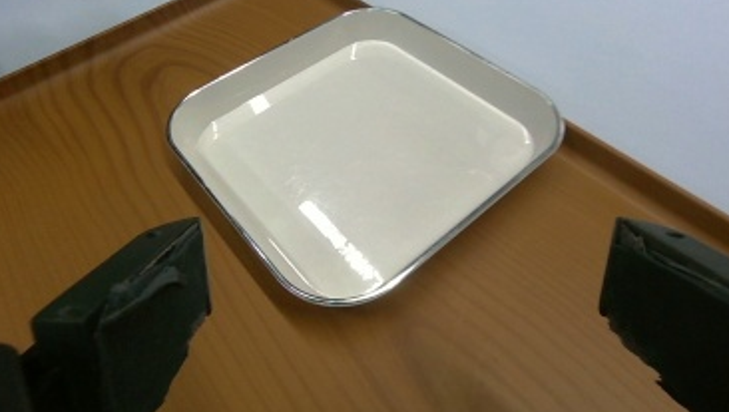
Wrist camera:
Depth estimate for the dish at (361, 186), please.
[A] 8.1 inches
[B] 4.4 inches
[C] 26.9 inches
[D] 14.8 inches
[A]
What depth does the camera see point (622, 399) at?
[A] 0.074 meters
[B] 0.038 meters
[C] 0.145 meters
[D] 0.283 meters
[C]
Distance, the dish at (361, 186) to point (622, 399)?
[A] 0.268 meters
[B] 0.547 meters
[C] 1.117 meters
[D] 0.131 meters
[D]
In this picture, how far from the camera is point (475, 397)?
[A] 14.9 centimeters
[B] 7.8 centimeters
[A]
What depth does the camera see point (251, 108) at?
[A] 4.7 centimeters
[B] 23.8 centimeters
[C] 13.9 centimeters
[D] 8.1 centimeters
[B]
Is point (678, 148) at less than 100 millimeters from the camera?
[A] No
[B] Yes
[A]
